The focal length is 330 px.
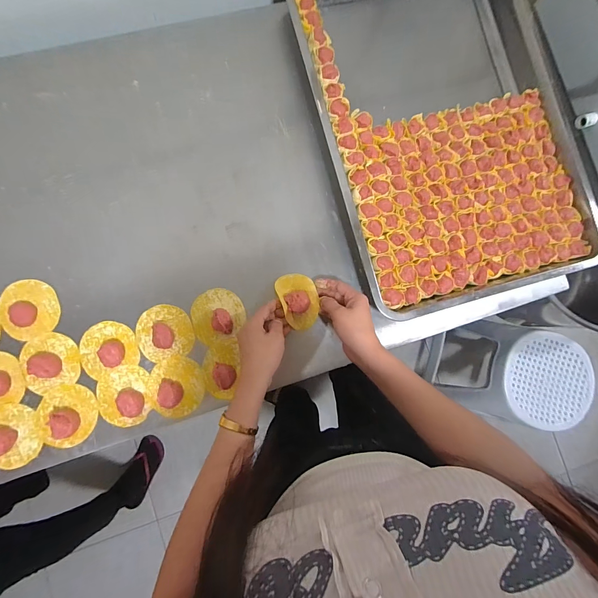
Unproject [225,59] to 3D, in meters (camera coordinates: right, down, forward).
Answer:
(-0.121, -0.394, 0.540)

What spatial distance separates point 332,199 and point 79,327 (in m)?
0.433

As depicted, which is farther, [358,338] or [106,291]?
[106,291]

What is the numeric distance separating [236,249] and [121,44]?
366 millimetres

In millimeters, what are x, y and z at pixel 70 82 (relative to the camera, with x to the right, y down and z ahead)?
(-351, -333, 504)

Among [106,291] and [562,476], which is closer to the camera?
[106,291]

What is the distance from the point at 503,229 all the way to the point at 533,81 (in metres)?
0.266

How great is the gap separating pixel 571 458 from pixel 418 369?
688 millimetres

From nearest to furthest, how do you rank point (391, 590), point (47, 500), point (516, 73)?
point (391, 590)
point (516, 73)
point (47, 500)

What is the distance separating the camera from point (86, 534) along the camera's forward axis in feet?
3.027

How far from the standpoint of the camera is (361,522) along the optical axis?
20.4 centimetres

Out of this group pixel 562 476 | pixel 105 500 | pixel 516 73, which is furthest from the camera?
pixel 562 476

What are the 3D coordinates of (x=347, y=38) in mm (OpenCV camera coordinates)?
(110, -592, 746)

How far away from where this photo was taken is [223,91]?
0.539 meters

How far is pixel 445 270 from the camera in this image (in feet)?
1.665

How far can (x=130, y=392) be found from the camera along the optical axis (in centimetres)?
47.2

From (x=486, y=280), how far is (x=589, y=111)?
0.423 meters

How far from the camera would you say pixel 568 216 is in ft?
1.747

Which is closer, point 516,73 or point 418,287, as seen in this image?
point 418,287

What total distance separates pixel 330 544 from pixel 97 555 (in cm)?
173.9

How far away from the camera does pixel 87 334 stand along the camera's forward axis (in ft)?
1.559

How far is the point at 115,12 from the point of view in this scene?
0.547 metres

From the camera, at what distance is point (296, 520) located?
221 millimetres
